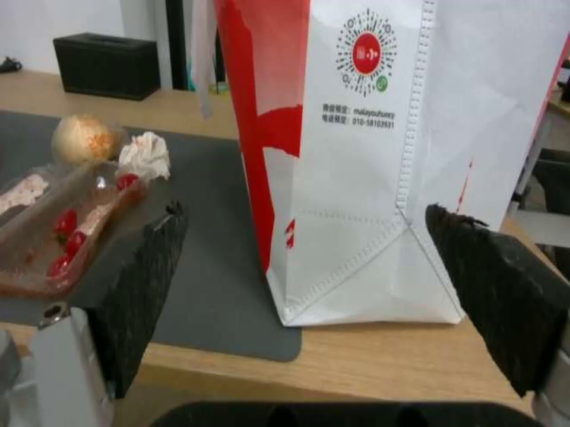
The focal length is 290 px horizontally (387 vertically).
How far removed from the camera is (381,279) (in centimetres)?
27.1

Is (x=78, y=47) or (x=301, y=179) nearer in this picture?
(x=301, y=179)

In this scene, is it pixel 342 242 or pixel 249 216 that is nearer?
pixel 342 242

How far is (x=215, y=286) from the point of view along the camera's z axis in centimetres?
33.1

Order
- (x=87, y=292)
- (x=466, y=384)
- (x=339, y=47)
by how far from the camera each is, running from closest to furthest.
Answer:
(x=87, y=292), (x=339, y=47), (x=466, y=384)

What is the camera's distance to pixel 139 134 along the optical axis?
595 millimetres

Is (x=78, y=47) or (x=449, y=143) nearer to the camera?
(x=449, y=143)

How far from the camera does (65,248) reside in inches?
12.84

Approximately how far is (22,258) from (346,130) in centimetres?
36.1

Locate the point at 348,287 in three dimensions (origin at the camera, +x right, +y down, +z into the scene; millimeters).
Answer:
(60, 53, 274)

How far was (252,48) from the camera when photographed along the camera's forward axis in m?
0.228

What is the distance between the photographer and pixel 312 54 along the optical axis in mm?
213

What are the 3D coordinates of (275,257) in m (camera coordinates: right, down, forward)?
(-0.010, 0.033, 0.284)

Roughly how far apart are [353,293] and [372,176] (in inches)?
3.51

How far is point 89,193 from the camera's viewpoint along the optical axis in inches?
16.26

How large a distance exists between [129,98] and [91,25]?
0.225 m

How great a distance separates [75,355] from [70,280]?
0.905 feet

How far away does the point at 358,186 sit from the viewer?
24.1cm

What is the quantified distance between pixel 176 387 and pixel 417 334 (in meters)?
0.246

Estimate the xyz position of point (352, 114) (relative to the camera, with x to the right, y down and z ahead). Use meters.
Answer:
(0.052, -0.058, 0.225)

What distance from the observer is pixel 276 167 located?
0.823 feet

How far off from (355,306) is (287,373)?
81 millimetres

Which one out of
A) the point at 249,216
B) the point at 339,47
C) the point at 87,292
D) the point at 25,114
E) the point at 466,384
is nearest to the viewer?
the point at 87,292
